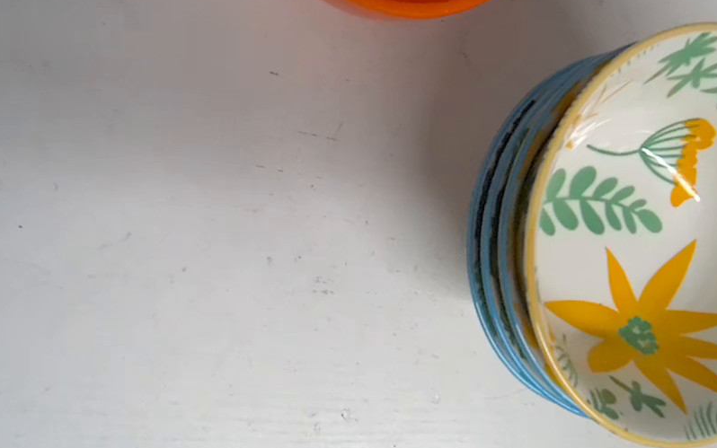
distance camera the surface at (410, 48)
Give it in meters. 0.256 m.
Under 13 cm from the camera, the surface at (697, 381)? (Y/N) N.
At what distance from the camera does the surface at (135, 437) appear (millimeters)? 226 mm.
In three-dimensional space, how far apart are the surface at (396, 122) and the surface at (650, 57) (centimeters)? 10.1 cm.
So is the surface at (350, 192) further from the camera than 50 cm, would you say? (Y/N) N.
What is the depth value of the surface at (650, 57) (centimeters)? 18.1 cm.
